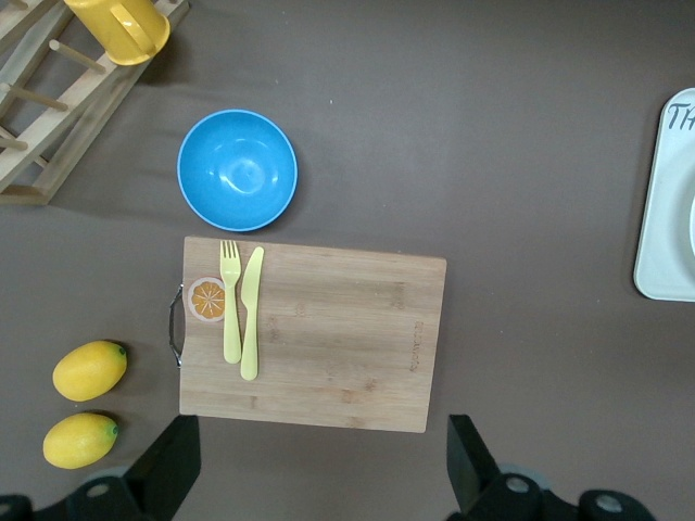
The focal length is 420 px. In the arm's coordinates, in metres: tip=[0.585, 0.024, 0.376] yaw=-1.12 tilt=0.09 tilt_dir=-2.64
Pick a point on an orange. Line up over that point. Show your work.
Orange: at (206, 292)
Where the gripper would land: (341, 262)
Gap right in the image: about -0.170 m
Gap up in the image: about -0.033 m
Image right, in the arm's axes = (cos(yaw), sin(yaw)) = (cos(-1.12), sin(-1.12)) = (0.436, -0.900)
Image up, in the arm's axes = (-sin(yaw), cos(yaw)) = (0.900, 0.436)
Move = gap right * image right + gap up * image up = -0.170 * (0.436, -0.900) + (-0.033) * (0.900, 0.436) = (-0.104, 0.139) m
Goal = tip + move = (0.585, 0.024) + (-0.104, 0.139) = (0.481, 0.163) m
Distance to move = sqrt((-0.104)^2 + 0.139^2) = 0.174 m
Already lined up (within 0.02 m)? 0.174 >= 0.02, so no
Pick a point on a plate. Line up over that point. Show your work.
Plate: at (237, 162)
Where the gripper would land: (341, 262)
Gap right in the image: about -0.123 m
Gap up in the image: about 0.126 m
Image right, in the arm's axes = (cos(yaw), sin(yaw)) = (cos(-1.12), sin(-1.12)) = (0.436, -0.900)
Image up, in the arm's axes = (-sin(yaw), cos(yaw)) = (0.900, 0.436)
Move = gap right * image right + gap up * image up = -0.123 * (0.436, -0.900) + 0.126 * (0.900, 0.436) = (0.060, 0.166) m
Goal = tip + move = (0.585, 0.024) + (0.060, 0.166) = (0.645, 0.190) m
Distance to move = sqrt(0.060^2 + 0.166^2) = 0.177 m
Already lined up (within 0.02 m)? 0.177 >= 0.02, so no
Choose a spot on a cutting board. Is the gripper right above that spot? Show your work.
Cutting board: at (349, 317)
Where the gripper would land: (341, 262)
Gap right in the image: about 0.008 m
Gap up in the image: about -0.071 m
Image right, in the arm's axes = (cos(yaw), sin(yaw)) = (cos(-1.12), sin(-1.12)) = (0.436, -0.900)
Image up, in the arm's axes = (-sin(yaw), cos(yaw)) = (0.900, 0.436)
Move = gap right * image right + gap up * image up = 0.008 * (0.436, -0.900) + (-0.071) * (0.900, 0.436) = (-0.060, -0.038) m
Goal = tip + move = (0.585, 0.024) + (-0.060, -0.038) = (0.525, -0.014) m
Distance to move = sqrt((-0.060)^2 + (-0.038)^2) = 0.071 m
Lined up (within 0.02 m)? 0.071 >= 0.02, so no
